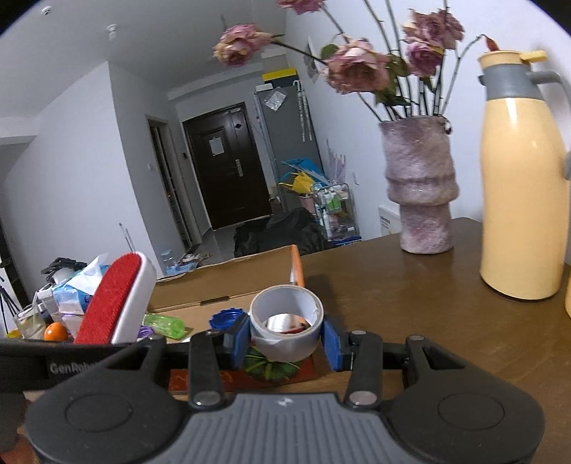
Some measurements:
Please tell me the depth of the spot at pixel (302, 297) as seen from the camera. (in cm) The depth is 15.3 cm.
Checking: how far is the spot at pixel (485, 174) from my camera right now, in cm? Roughly 25.6 cm.
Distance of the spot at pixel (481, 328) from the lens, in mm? Somewhere near 237 mm.
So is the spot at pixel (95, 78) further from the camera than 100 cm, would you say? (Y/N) Y.
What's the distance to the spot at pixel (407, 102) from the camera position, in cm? It's roughly 33.5 cm from the lens.
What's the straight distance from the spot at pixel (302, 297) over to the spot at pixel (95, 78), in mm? approx 3393 mm
